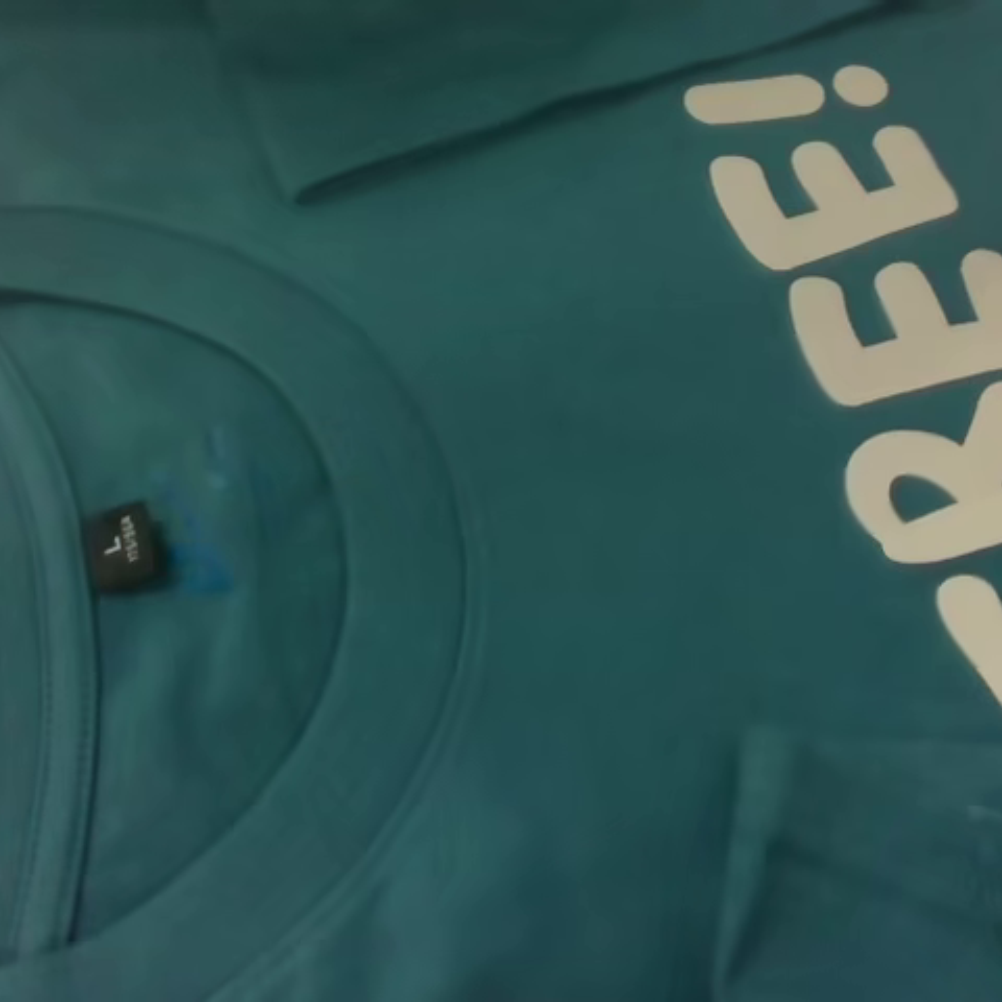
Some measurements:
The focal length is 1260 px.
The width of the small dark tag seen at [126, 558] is 0.014 meters.
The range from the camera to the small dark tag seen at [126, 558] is 0.254 meters.
